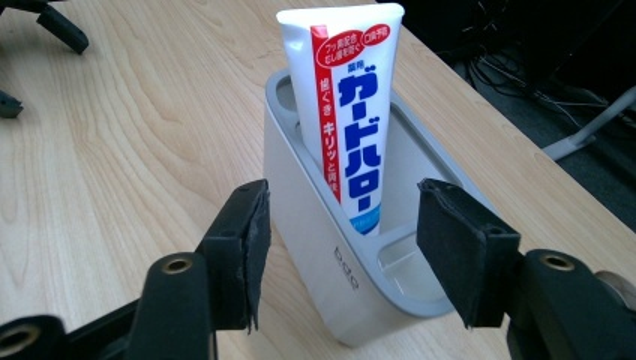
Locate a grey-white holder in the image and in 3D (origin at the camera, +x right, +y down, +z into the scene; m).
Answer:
(315, 248), at (-0.001, 0.037, 0.181)

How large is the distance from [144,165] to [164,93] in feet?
0.283

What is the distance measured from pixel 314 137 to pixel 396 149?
69 millimetres

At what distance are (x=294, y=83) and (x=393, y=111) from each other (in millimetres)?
74

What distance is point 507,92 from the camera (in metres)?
1.637

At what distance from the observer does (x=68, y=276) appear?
213mm

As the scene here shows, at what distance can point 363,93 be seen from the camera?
146 millimetres

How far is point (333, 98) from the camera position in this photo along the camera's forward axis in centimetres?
14.4

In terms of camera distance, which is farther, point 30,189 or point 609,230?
point 609,230

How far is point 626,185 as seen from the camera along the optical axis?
141.5cm

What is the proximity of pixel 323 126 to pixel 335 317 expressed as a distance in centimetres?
11.5

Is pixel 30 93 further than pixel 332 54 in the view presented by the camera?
Yes

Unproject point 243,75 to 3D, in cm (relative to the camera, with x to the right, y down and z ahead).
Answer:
(-7.9, -11.4, 35.3)

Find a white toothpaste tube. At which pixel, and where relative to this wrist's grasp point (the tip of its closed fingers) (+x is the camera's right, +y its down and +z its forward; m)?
[348,113], offset (0.006, -0.039, 0.036)

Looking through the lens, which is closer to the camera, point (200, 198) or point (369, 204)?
point (369, 204)

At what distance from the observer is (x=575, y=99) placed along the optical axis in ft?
5.574

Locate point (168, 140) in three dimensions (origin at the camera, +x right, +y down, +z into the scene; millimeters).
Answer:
(-130, -36, 286)

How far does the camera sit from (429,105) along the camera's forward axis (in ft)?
1.252

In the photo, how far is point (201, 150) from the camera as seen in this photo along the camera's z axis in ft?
0.941
